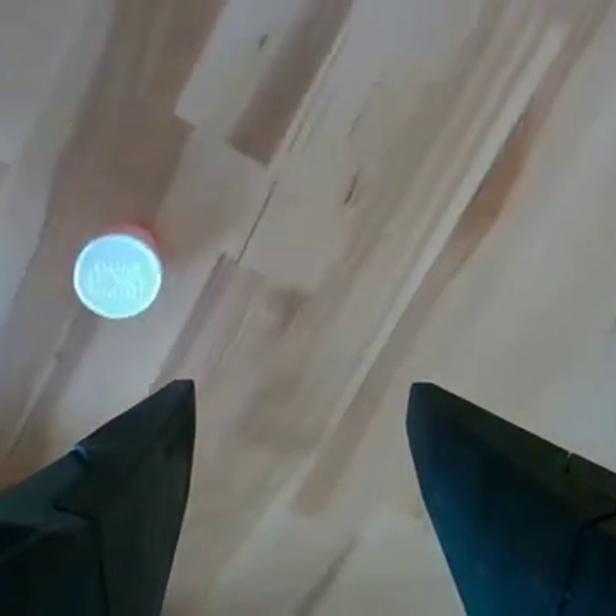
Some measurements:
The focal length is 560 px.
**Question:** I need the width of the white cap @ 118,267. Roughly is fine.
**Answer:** 3 centimetres

